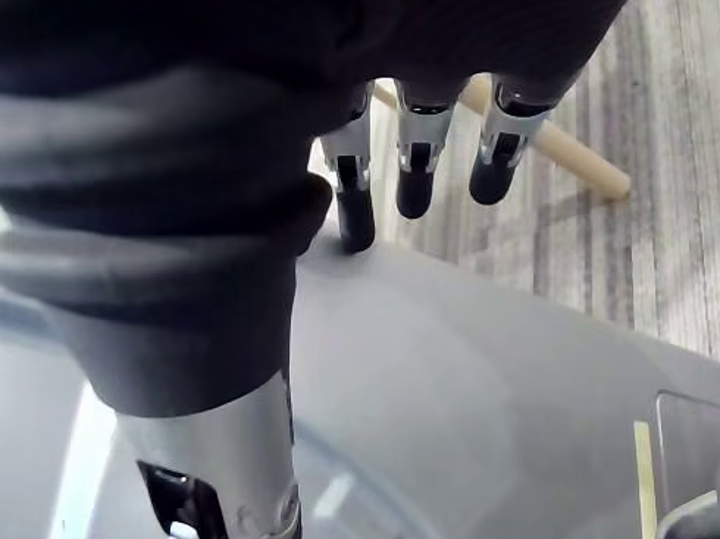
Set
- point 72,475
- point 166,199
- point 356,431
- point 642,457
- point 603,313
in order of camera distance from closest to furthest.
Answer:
point 166,199
point 72,475
point 356,431
point 642,457
point 603,313

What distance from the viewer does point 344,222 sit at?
0.172 m

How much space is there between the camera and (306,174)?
0.197 ft

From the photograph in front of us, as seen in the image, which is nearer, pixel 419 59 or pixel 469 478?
pixel 419 59

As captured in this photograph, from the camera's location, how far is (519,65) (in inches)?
3.03

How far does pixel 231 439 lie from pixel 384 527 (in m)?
0.127

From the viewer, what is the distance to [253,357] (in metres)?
0.061

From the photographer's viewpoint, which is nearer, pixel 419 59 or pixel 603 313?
pixel 419 59

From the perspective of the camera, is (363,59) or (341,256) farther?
(341,256)

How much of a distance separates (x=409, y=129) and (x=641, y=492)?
0.762ft

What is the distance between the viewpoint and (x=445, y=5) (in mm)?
60

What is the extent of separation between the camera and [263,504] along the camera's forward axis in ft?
0.228

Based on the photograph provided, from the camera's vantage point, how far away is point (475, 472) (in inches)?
7.47

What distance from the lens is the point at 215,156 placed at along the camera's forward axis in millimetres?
49

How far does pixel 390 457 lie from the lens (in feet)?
0.569

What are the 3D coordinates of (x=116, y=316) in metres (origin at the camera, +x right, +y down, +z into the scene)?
(-0.029, 0.006, 0.052)

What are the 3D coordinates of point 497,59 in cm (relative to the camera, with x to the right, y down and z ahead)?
(2.2, -3.3, 7.4)

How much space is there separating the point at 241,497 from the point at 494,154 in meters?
0.135

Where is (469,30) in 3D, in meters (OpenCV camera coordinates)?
(0.015, -0.033, 0.066)

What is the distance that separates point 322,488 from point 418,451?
45mm

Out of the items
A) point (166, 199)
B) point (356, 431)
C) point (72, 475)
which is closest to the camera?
point (166, 199)

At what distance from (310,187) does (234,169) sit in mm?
13

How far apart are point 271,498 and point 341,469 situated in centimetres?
10.0
